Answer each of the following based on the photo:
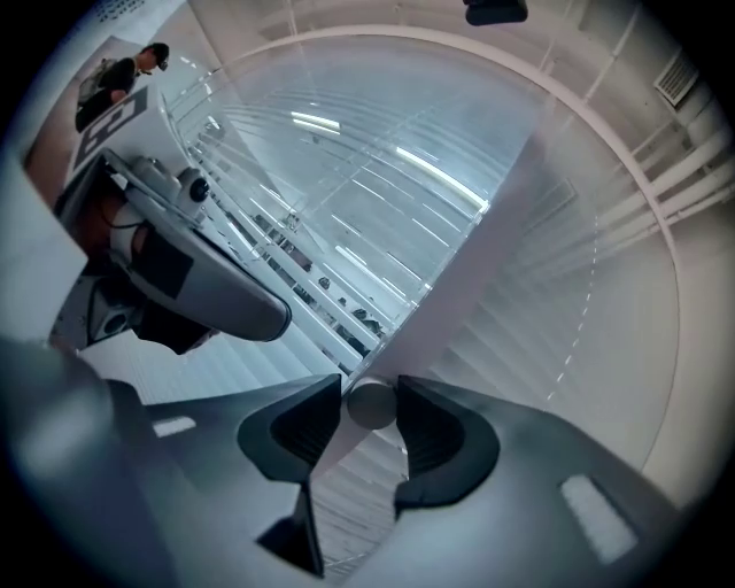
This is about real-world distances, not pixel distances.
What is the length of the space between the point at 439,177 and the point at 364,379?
0.219 metres

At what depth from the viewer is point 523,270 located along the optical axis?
141mm

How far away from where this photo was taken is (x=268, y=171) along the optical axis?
19.7 centimetres

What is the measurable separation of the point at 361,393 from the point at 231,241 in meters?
0.220

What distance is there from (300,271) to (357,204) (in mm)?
92

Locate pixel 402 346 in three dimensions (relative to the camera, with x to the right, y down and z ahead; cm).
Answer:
(2.2, 3.6, 10.7)

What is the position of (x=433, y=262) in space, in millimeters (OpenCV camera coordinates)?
(60, -26, 154)

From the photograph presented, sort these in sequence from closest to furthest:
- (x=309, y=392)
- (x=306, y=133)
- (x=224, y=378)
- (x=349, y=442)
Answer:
(x=309, y=392) < (x=349, y=442) < (x=224, y=378) < (x=306, y=133)

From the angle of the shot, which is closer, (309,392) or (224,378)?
(309,392)

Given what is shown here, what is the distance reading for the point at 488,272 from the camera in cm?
12.4

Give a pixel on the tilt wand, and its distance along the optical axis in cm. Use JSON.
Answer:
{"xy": [371, 408], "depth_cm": 9.7}

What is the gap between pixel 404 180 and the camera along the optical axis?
0.176 metres

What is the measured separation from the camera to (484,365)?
12.9cm

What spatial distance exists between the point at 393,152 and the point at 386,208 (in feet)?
0.310

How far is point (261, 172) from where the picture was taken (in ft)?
0.650

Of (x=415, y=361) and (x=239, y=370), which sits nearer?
(x=415, y=361)

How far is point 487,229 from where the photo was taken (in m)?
0.121

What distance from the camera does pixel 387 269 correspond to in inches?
6.20
